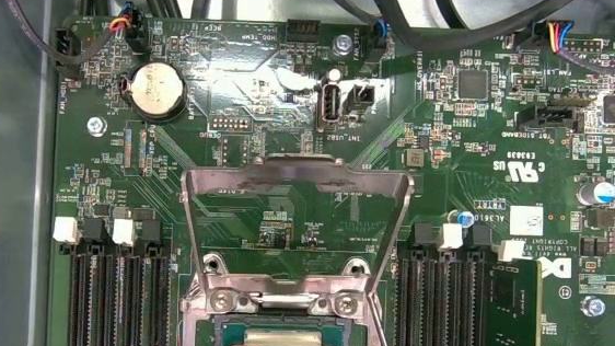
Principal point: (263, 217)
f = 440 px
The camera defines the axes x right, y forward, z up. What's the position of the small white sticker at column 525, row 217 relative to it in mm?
(104, 170, 0)
